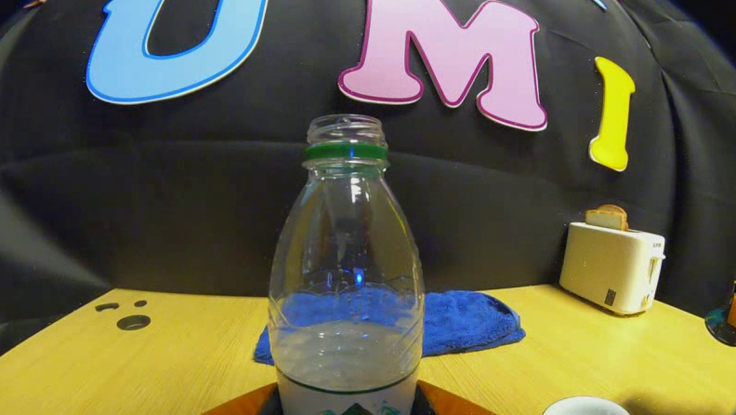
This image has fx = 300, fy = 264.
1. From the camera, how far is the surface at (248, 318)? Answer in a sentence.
Relative to the camera, the surface at (248, 318) sits at a depth of 36.6 centimeters.
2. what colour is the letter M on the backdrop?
The letter M is pink.
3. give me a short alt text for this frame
Open bottle at a tabletop, wrist camera view
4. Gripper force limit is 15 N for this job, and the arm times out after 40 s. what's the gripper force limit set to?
The gripper force limit is 15 N.
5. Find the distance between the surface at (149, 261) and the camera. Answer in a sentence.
Along the camera's viewing axis, the surface at (149, 261) is 37.3 centimeters out.
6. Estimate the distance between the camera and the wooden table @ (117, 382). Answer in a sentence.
Along the camera's viewing axis, the wooden table @ (117, 382) is 16.6 centimeters out.
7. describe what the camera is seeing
An open clear plastic bottle, partly filled with cloudy liquid, is up close in front of a wooden table with a cloth and a toaster on it, with big colourful letters on a dark backdrop behind.
